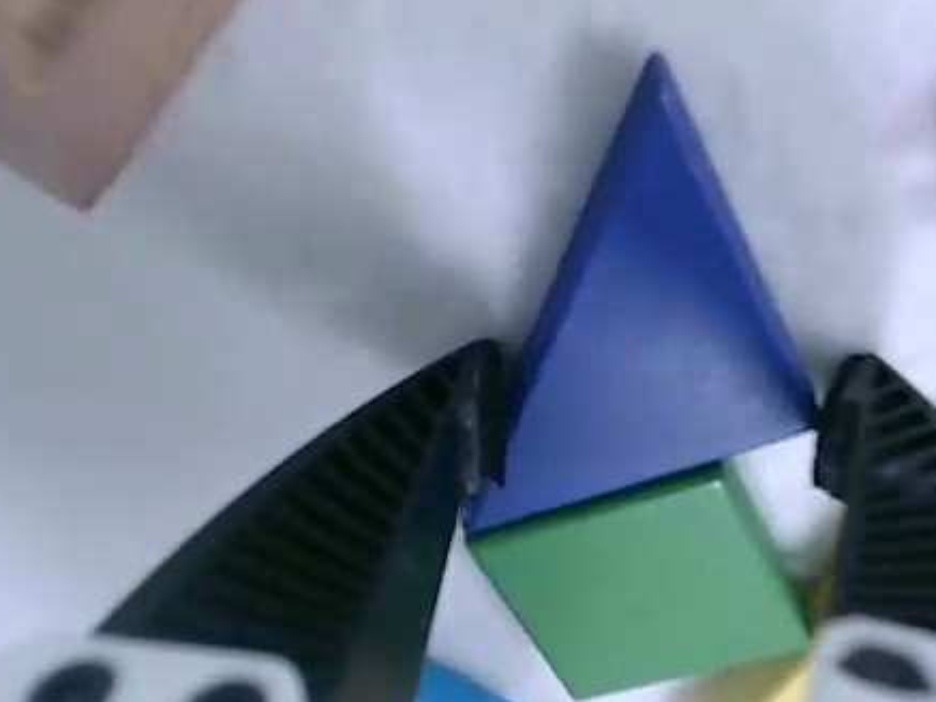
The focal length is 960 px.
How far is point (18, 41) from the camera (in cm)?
9.3
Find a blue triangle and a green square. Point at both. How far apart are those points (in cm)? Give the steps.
Blue triangle: pixel (662, 371), depth ≈ 10.7 cm
Green square: pixel (647, 585), depth ≈ 12.1 cm
Offset across the image ≈ 2.9 cm
Depth offset = 12.1 - 10.7 = 1.4 cm
Straight-line distance = √(offset across the image² + depth offset²) = √(2.9² + 1.4²) = 3.2 cm
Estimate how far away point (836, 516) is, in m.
0.12
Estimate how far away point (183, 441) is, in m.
0.12
